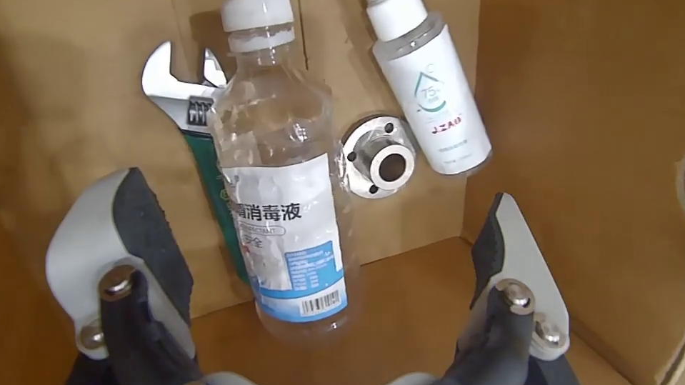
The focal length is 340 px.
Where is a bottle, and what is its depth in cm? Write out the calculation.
Position in the image: (413, 49)
Edge pixels: (384, 74), (452, 41)
Apparent span = √((452 − 384)² + (74 − 41)²) = 76 px
Real span ≈ 3.8 cm
Distance = focal length × real span ÷ apparent span = 340 × 3.8 ÷ 76 = 17.0 cm
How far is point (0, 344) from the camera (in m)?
0.151
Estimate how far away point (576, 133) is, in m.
0.167
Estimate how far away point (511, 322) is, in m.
0.076
